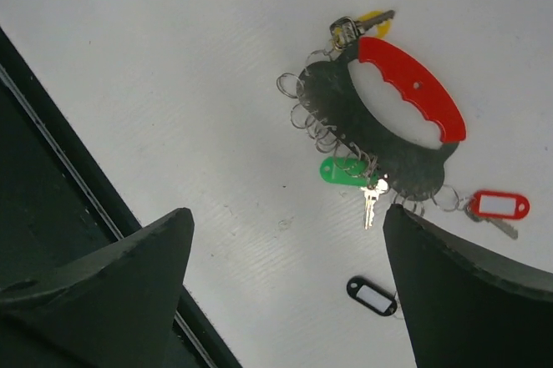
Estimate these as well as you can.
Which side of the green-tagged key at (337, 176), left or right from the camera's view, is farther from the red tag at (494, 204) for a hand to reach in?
left
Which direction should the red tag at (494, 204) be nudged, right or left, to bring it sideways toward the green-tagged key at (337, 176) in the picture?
left
